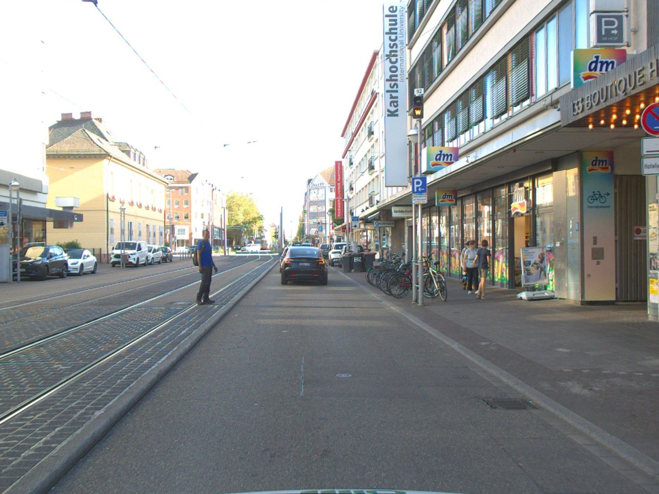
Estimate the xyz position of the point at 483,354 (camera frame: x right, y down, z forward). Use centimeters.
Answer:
(222, 147, 960)

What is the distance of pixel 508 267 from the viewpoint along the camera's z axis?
20.9 meters

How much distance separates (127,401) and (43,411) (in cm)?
74

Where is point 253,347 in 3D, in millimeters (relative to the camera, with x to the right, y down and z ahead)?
(-1151, 1466, 10132)

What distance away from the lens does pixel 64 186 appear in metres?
56.4

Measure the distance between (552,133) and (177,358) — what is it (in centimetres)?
870

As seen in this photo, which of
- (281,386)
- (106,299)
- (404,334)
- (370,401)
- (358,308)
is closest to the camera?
(370,401)

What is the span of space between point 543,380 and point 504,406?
4.47 ft

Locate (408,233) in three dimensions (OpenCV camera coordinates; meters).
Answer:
(4.63, -0.75, 39.25)

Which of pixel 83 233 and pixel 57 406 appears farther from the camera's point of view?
pixel 83 233

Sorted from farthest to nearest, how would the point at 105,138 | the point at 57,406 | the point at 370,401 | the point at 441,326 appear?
the point at 105,138
the point at 441,326
the point at 370,401
the point at 57,406

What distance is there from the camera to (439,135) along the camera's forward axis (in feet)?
99.1

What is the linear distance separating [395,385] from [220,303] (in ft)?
33.9

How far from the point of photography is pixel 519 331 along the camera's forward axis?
39.1 ft

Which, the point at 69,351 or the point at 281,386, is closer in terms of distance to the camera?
the point at 281,386

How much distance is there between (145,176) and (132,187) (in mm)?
4381

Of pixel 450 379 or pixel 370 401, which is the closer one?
pixel 370 401

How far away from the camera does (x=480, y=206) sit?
2726cm

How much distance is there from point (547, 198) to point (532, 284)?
9.82 feet

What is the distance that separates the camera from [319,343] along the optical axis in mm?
10808

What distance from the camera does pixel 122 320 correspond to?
13469mm

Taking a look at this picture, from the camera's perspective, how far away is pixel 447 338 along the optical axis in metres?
11.4

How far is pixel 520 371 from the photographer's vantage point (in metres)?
8.34
